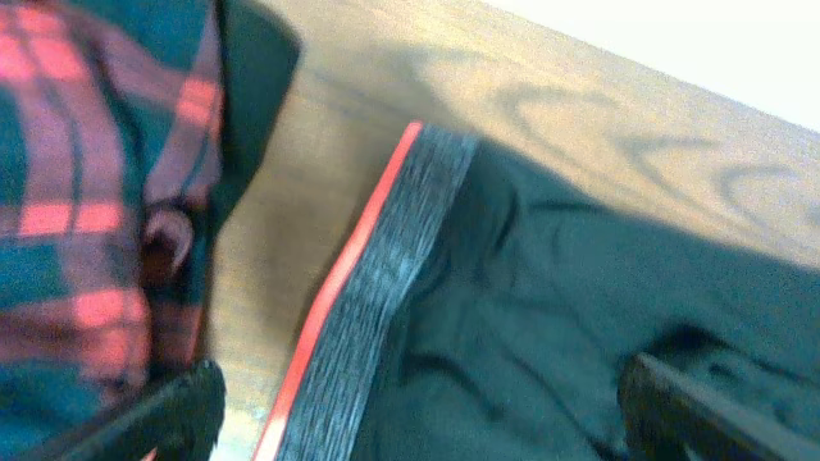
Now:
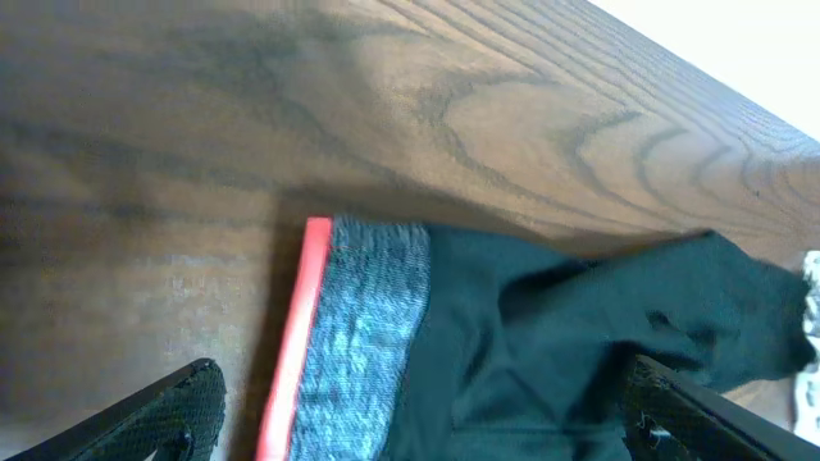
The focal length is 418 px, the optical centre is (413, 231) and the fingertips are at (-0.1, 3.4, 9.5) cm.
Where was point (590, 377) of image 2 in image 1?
[642, 343]
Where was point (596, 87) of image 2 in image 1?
[663, 116]
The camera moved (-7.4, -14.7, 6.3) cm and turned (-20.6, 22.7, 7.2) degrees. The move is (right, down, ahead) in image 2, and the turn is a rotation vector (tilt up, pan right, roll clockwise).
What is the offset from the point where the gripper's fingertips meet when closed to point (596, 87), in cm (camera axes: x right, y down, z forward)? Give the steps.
Same point in image 1: (663, 116)
Lens distortion: small
Corrected for the turn = (663, 116) rotated by (20.6, -22.7, -7.2) degrees = (471, -64)
Shift in y = -64 - 87 = -151 px
Pixels from centre = -64 - 231 = -295 px
Depth = (focal length × move down - pixels from centre × move ahead) / shift = (418 × (-14.7) - (-295) × 6.3) / (-151) = (-6144.6 - (-1858.5)) / (-151) = -4286.1 / (-151) = 28.4 cm
Right of the camera = (x - centre x) × depth / focal length = (596 - 413) × 28.4 / 418 = 12.4 cm
Down from the camera = (y - centre y) × depth / focal length = (87 - 231) × 28.4 / 418 = -9.8 cm
Offset = (right, down, depth) - fingertips = (12.4, -9.8, 28.4) - (-0.1, 3.4, 9.5) = (12.5, -13.2, 18.9) cm
Would the fingertips close on that exact spot? no
